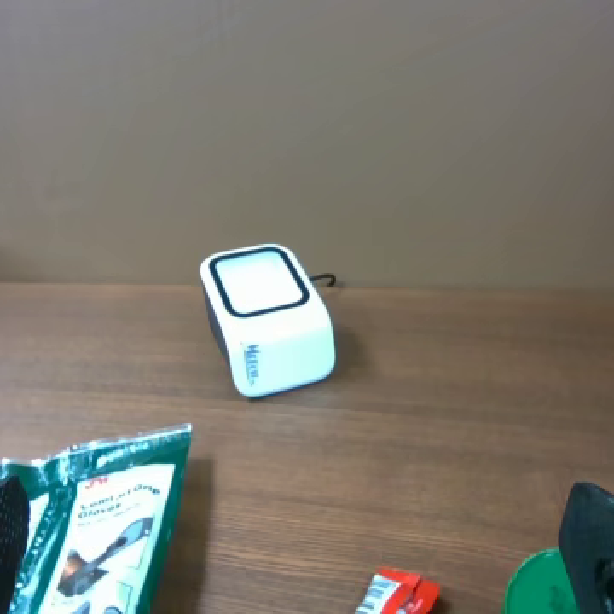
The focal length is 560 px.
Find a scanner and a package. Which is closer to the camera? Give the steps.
Scanner: pixel (263, 319), depth ≈ 44.5 cm
Package: pixel (98, 519), depth ≈ 31.4 cm
Compare the depths: 31.4 < 44.5
Closer: package
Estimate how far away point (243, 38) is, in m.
0.547
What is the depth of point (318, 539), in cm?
32.0
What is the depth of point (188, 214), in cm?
64.6
